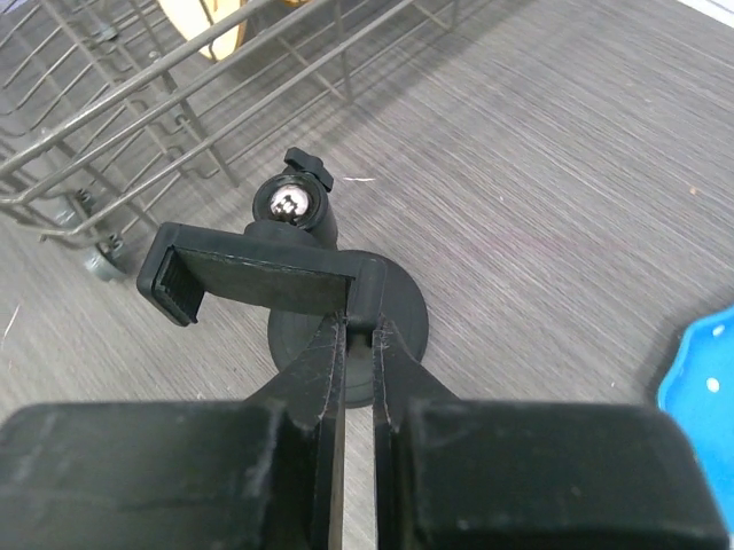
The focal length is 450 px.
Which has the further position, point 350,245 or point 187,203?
point 187,203

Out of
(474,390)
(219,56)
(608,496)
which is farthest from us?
(219,56)

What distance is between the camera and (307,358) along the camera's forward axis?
104 mm

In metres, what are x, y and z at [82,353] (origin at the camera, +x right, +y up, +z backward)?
(-0.213, -0.059, -0.330)

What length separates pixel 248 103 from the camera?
39.8cm

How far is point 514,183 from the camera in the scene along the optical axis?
35.0cm

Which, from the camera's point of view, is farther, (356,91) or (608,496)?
(356,91)

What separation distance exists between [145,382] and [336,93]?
0.278 meters

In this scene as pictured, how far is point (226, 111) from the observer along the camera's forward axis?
0.397 metres

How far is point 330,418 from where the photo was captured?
0.078 metres

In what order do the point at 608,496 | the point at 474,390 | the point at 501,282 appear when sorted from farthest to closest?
the point at 501,282
the point at 474,390
the point at 608,496

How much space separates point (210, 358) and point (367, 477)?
0.137m

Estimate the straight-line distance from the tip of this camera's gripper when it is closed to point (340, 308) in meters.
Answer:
0.010

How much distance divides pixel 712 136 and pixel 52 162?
0.550 meters

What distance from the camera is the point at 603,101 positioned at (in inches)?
14.53

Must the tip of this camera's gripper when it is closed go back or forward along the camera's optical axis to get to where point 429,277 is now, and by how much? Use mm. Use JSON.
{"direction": "forward", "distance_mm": 179}

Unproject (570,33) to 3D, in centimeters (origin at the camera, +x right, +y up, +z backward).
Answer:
(18.0, 21.5, -39.7)

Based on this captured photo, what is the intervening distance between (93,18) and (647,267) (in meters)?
0.535

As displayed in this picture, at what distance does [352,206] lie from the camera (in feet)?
1.163

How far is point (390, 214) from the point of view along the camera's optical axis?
34.9 centimetres

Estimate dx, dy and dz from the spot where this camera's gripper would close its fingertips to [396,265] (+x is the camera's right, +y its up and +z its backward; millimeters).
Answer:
(22, 25, -172)

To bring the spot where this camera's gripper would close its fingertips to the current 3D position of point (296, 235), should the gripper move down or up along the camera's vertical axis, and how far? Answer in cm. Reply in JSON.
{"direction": "up", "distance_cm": 3.1}

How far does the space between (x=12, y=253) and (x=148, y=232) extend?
0.116 meters

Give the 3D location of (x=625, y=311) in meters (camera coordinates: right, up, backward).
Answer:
(0.178, -0.025, -0.308)

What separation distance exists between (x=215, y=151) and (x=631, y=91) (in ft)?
1.104

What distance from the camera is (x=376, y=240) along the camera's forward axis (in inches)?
13.49

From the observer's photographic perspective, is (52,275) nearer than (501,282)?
No
